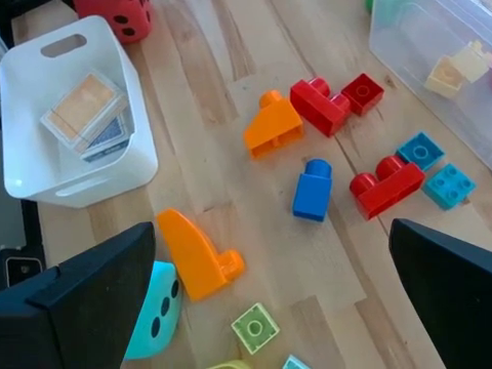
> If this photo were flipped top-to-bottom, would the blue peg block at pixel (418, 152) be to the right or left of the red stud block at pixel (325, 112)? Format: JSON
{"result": "right"}
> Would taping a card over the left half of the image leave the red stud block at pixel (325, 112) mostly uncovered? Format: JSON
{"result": "yes"}
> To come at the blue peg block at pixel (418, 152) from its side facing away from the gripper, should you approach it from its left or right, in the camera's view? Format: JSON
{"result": "right"}
